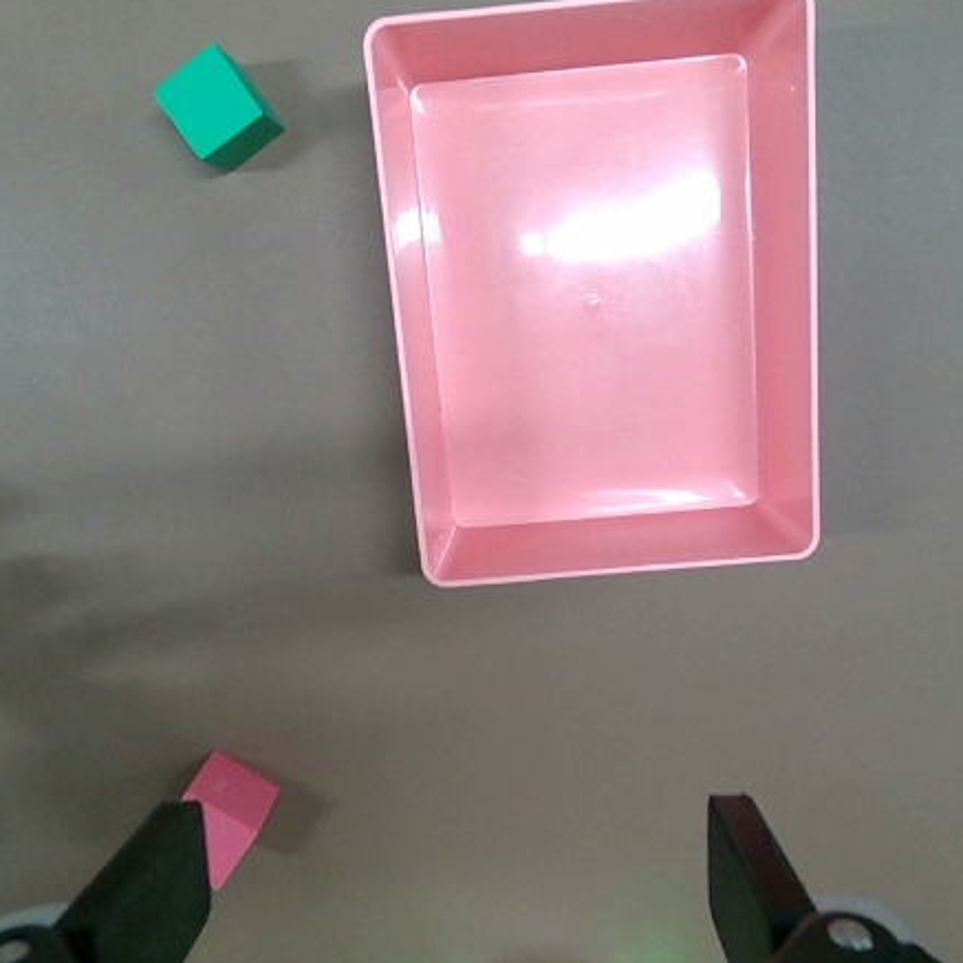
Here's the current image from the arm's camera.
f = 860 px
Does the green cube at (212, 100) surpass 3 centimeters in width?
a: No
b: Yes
b

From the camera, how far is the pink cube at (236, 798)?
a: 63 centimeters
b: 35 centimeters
a

